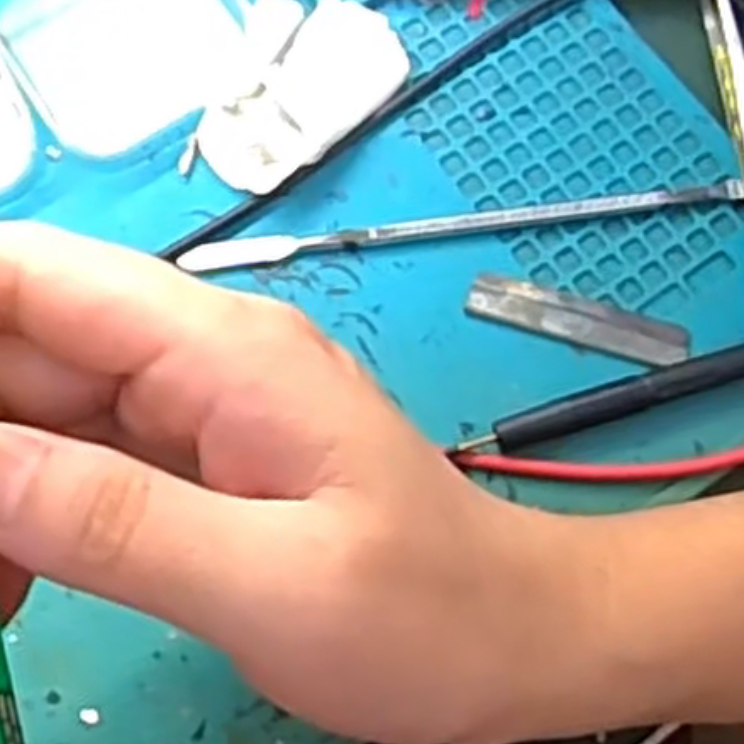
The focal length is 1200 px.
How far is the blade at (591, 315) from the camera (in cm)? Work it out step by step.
Edge pixels: (468, 291), (690, 352)
Actual size ~ 5.9 cm
Size in the image = sqrt((690 - 468)**2 + (352 - 291)**2) = 230 px
Depth = focal length * actual size / size in the image = 1200 * 5.9 / 230 = 30.8 cm
